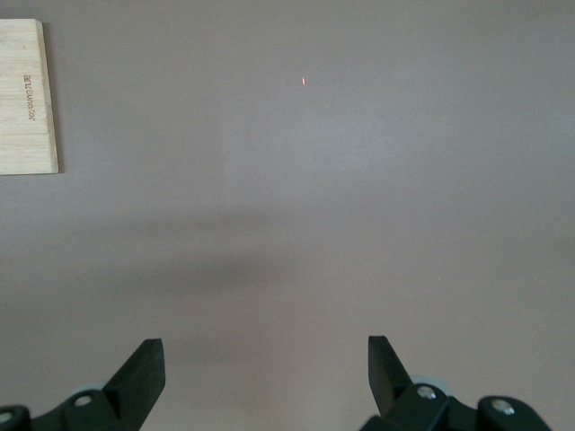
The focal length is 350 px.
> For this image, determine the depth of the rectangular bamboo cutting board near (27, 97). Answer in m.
About 0.541 m
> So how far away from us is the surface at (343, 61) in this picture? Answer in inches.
About 22.1 in
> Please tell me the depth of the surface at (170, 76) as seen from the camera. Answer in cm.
About 56.0 cm
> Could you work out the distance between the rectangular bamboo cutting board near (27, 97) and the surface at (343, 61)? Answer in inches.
About 19.8 in
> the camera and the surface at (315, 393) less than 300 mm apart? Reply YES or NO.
NO
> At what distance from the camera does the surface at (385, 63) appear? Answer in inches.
About 22.1 in
